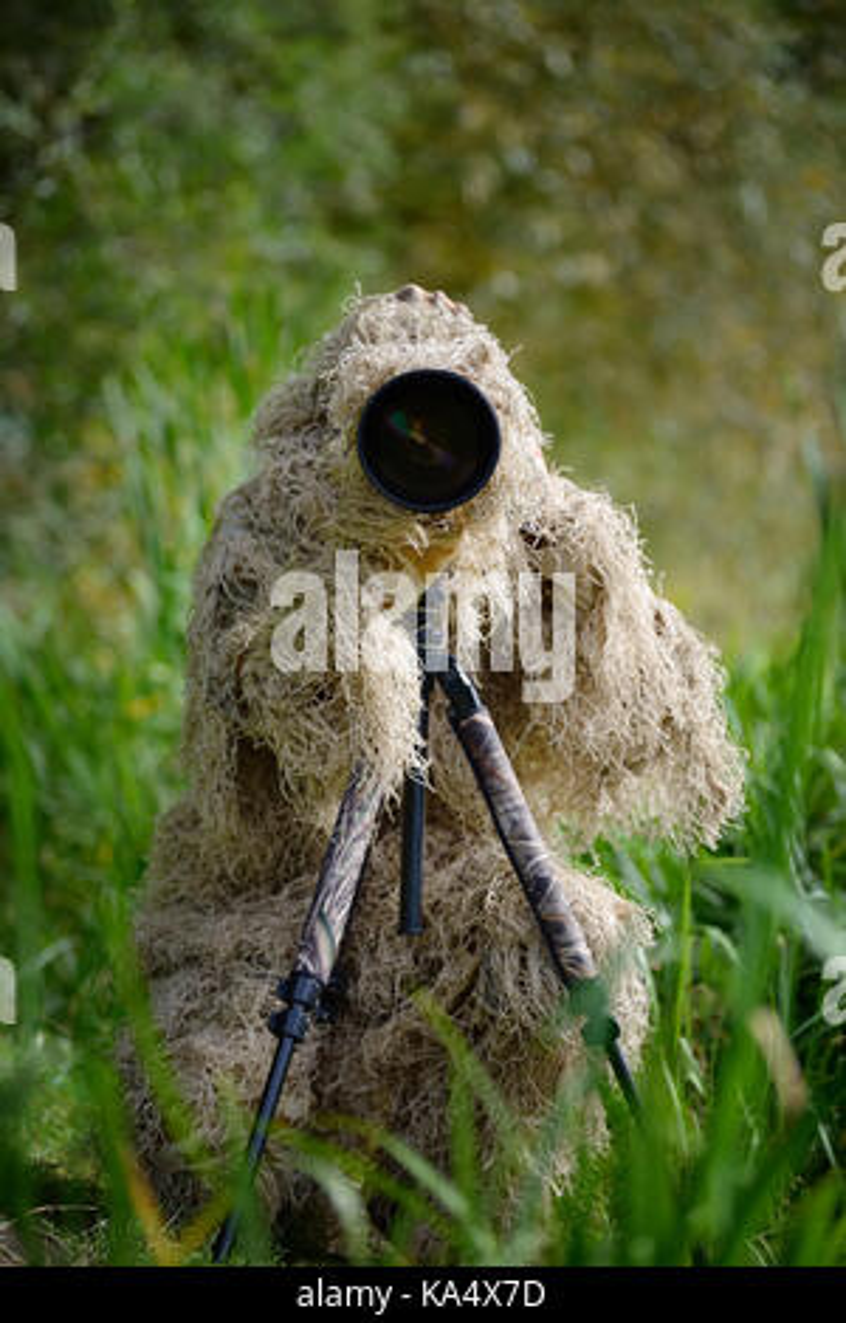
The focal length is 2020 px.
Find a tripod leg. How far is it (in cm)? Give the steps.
Pixel: (308, 966)
Endpoints: (218, 1259), (365, 774)
Size in pixels = sqrt((365 - 218)**2 + (1259 - 774)**2) = 507 px
True size ~ 50.3 cm
Distance from the camera = focal length * true size / size in pixels = 2020 * 50.3 / 507 = 200.4 cm
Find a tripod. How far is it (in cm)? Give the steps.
Pixel: (410, 887)
Endpoints: (224, 1259), (489, 712)
Size in pixels = sqrt((489 - 224)**2 + (1259 - 712)**2) = 608 px
True size ~ 60.5 cm
Distance from the camera = focal length * true size / size in pixels = 2020 * 60.5 / 608 = 201.0 cm
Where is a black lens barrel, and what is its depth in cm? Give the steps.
Pixel: (430, 441)
Endpoints: (401, 373), (455, 506)
Size in pixels = sqrt((455 - 401)**2 + (506 - 373)**2) = 144 px
True size ~ 13.8 cm
Distance from the camera = focal length * true size / size in pixels = 2020 * 13.8 / 144 = 193.6 cm
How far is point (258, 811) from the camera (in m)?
2.240
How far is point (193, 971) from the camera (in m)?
2.225
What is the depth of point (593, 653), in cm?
216.7
